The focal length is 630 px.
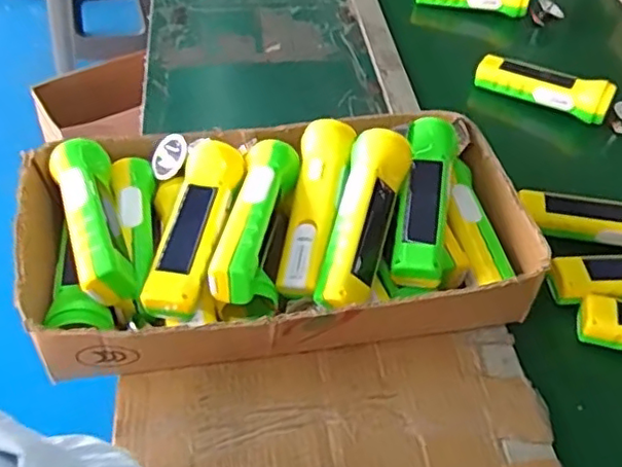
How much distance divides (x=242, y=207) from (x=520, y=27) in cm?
64.7

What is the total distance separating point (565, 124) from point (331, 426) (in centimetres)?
52.1

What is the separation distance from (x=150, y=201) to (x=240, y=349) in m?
0.170

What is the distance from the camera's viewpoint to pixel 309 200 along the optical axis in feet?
1.788

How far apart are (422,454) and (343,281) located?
0.145 meters

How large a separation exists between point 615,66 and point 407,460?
2.745 feet

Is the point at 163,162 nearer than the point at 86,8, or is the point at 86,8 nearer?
the point at 163,162

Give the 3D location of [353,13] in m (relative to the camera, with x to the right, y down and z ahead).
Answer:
(0.061, -0.317, 0.913)

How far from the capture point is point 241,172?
1.833 feet

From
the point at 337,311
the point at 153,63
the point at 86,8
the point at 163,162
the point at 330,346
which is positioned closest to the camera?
the point at 337,311

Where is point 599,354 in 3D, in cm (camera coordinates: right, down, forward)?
(25.6, 10.7, 55.7)

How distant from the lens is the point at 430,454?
0.476m

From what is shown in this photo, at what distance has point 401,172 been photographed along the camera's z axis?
547 millimetres

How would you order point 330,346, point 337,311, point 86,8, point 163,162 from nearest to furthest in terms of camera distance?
point 337,311 < point 330,346 < point 163,162 < point 86,8

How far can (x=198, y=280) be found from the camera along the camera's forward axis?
1.587 feet

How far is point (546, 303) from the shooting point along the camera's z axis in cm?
58.9

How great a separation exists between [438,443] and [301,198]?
23.2 centimetres

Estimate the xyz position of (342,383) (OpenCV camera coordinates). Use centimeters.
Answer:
(2.6, 12.4, 51.4)

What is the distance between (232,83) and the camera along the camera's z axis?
0.785 m

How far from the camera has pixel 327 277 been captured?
49.7 cm

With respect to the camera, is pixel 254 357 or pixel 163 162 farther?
pixel 163 162

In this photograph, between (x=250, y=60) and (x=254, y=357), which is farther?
(x=250, y=60)

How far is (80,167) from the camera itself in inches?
21.48
